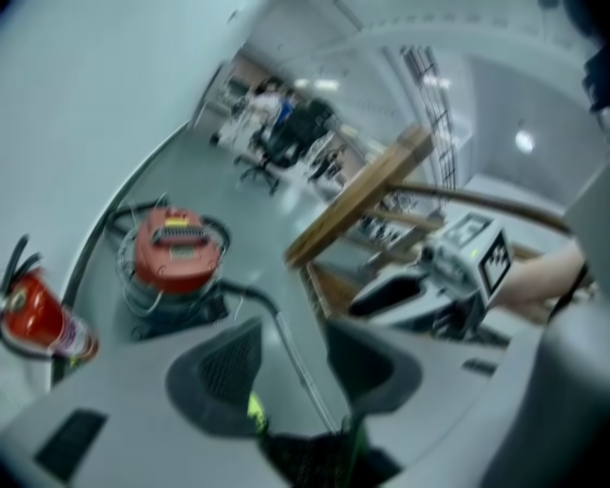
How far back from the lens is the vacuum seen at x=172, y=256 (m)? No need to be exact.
Approx. 0.3 meters.
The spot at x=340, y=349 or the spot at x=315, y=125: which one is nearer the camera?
The spot at x=340, y=349.
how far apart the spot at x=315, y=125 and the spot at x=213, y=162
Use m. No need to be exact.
Approx. 1.2 meters.
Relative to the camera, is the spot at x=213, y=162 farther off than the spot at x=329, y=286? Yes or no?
Yes.
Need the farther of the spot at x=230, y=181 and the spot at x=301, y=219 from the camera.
The spot at x=301, y=219.
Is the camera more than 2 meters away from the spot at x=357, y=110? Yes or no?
Yes.
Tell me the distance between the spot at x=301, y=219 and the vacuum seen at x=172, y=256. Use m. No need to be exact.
Approx. 1.8 meters.
